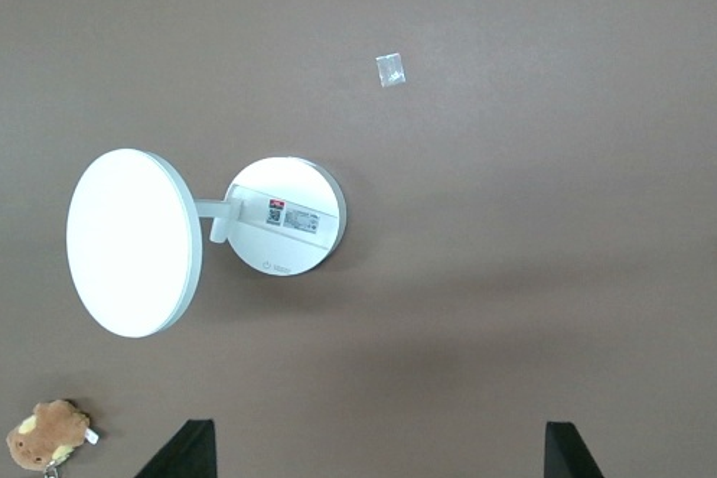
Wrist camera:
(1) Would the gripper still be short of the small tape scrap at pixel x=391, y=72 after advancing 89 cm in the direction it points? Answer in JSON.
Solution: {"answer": false}
